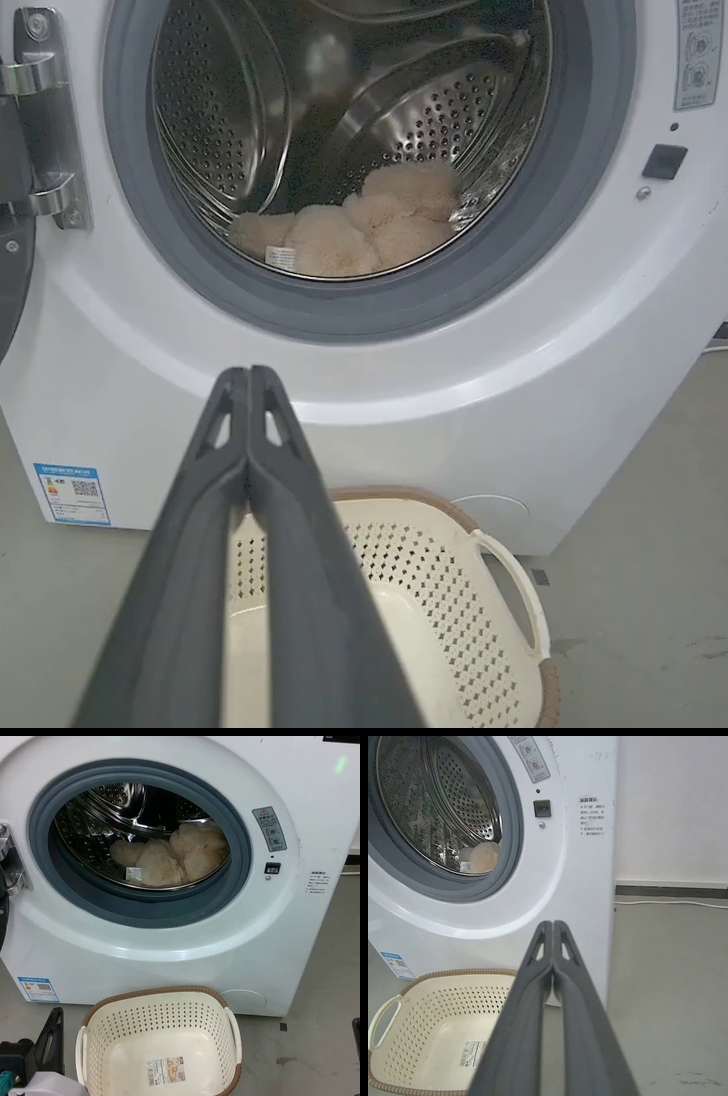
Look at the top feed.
The camera is separated from the point at x=442, y=383 by 46.5 centimetres.
As far as I can tell, the point at x=220, y=257 is 41.3 centimetres from the camera.
In the real scene, the point at x=407, y=455 and the plush laundry at x=356, y=224 are separated by 25.1 centimetres, point to point.
